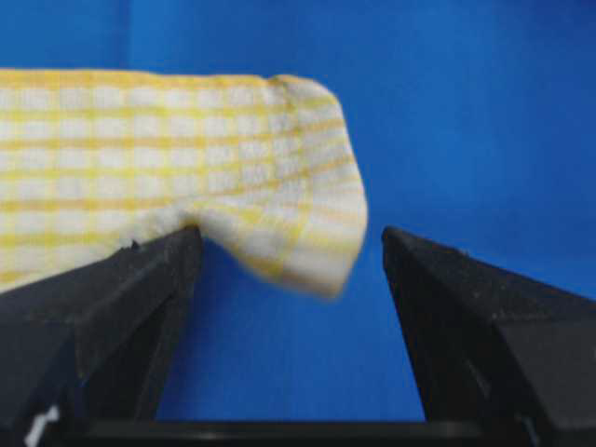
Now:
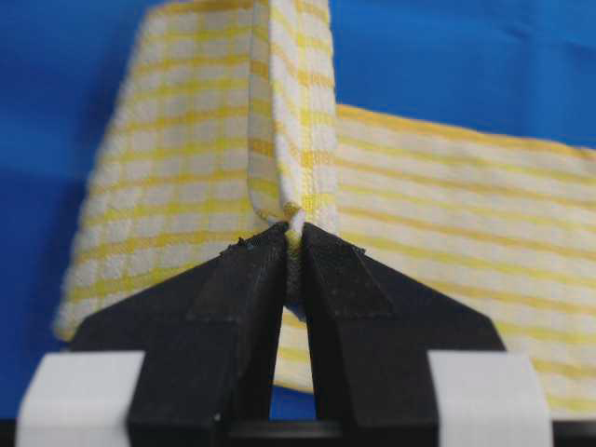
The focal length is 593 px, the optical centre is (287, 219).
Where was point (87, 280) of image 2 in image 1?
out of view
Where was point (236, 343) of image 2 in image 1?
on the gripper
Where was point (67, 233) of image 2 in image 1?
out of view
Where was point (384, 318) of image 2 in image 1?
on the gripper
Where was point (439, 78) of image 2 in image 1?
[33, 31]
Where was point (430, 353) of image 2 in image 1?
on the gripper
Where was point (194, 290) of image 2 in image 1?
on the gripper
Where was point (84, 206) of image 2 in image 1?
out of view
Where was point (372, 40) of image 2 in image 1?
out of view
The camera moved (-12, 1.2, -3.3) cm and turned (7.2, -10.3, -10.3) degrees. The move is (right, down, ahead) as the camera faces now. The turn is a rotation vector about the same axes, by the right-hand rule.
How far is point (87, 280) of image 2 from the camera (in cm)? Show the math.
Match in image 1: out of view, so can't triangulate
Depth by eye ~ 22.8 cm
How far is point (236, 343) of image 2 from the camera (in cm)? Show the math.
Match in image 1: it moves with the camera, so can't triangulate
Depth by eye ~ 8.7 cm
